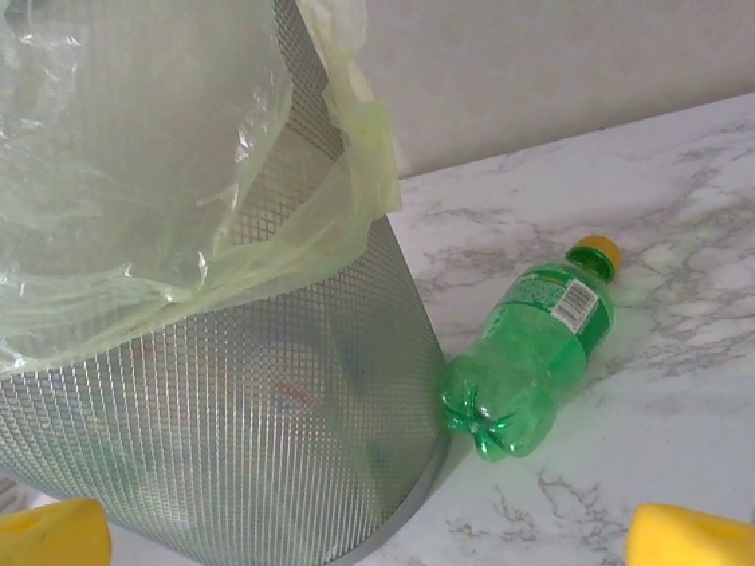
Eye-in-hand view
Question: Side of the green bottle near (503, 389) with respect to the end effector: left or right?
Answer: Right, no doubt.

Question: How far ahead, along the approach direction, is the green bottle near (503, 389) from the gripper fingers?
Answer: I'd say 6.1 inches.

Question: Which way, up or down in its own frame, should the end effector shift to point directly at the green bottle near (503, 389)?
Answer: It's down in the gripper's frame.

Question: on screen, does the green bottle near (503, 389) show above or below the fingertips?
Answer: The green bottle near (503, 389) appears above the fingertips in the shot.

